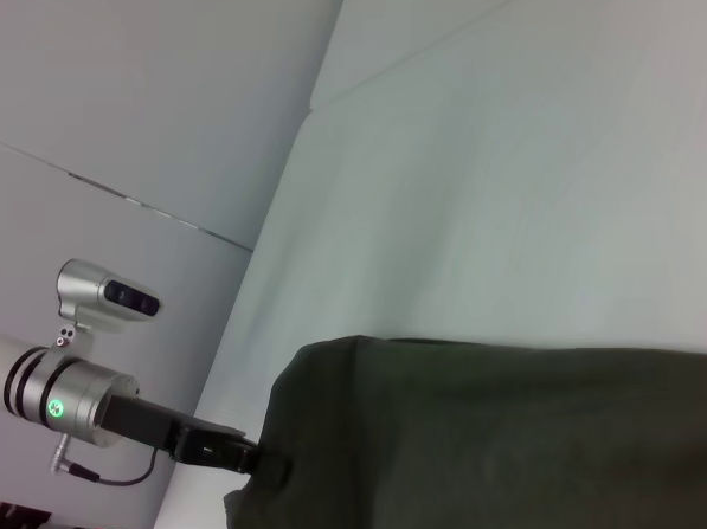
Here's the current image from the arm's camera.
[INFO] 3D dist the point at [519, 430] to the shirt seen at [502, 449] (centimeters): 1.4
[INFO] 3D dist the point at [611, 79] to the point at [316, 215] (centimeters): 42.8
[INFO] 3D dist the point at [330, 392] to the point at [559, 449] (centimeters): 25.7
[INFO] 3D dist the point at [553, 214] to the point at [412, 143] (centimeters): 24.4
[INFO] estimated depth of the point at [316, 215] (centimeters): 83.4
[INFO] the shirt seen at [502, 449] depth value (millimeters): 391
